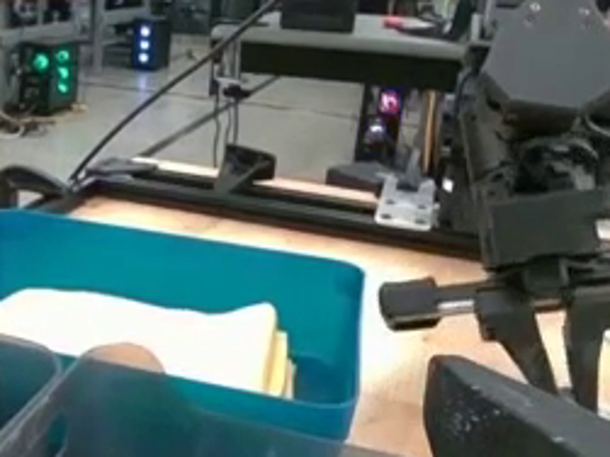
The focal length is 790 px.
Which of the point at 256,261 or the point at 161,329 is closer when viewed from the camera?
the point at 161,329

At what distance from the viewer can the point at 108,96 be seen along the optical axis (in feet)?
16.689

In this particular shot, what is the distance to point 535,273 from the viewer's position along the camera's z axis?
468 millimetres

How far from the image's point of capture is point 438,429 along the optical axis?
10.9cm

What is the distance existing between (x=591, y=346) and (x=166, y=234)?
0.832 ft

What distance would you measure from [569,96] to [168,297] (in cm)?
26.0

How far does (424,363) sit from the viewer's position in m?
0.546

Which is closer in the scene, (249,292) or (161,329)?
(161,329)

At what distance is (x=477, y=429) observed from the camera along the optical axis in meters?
0.099

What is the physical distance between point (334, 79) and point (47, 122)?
11.948ft

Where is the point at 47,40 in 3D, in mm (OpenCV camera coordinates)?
(-1551, -1145, 4569)

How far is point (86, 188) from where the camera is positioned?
75.4 cm

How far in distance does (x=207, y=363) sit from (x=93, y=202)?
1.355 feet

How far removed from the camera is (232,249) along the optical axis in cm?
50.7

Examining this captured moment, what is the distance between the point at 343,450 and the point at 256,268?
7.56 inches

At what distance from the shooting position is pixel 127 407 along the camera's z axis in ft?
1.102

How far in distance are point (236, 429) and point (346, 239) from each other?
429 millimetres

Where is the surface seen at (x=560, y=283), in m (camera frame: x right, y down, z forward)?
(0.134, 0.030, 0.467)

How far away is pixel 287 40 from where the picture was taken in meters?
1.152

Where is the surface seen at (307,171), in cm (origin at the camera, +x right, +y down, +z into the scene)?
(-0.9, -26.4, 374.0)
